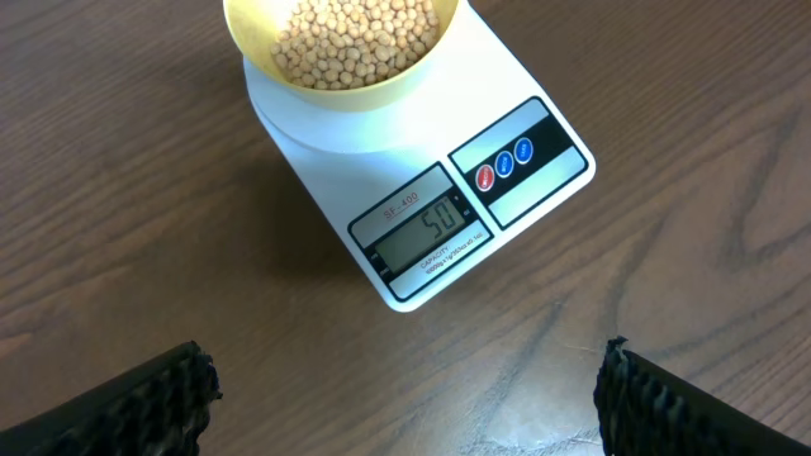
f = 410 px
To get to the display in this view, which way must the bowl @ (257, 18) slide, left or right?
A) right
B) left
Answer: A) right
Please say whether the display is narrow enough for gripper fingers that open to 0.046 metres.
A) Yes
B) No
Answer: A) Yes
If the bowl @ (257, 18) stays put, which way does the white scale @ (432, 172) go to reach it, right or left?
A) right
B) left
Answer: B) left
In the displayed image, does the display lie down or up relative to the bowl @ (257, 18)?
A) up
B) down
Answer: B) down
